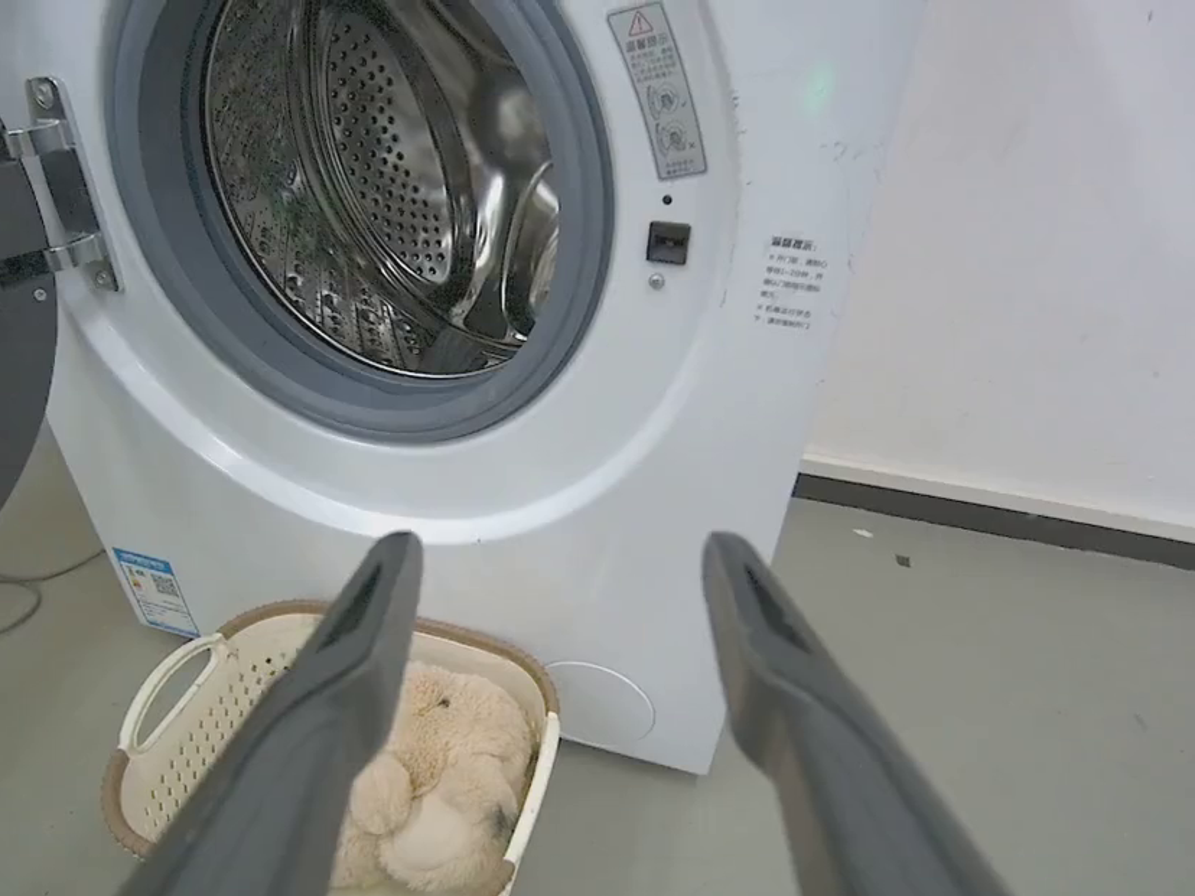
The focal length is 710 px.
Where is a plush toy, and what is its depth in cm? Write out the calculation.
Position in the image: (438, 791)
Edge pixels: (414, 890), (464, 675)
Span in the image = √((464 - 414)² + (890 - 675)²) = 221 px
Real span ≈ 15.1 cm
Distance from the camera = focal length × real span / span in the image = 710 × 15.1 / 221 = 48.5 cm
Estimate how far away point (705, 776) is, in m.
0.66
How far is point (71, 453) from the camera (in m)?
0.61
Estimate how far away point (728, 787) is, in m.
0.65
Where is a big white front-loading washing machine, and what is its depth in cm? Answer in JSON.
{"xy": [412, 250], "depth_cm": 83.4}
